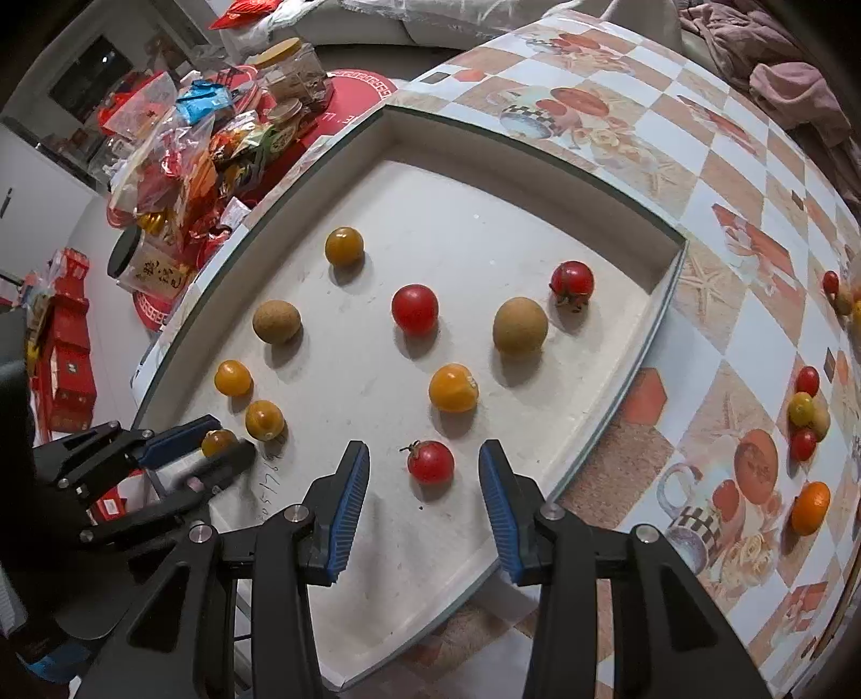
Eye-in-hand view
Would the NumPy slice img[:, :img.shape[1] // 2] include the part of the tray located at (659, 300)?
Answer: no
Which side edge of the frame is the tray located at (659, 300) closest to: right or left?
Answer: right
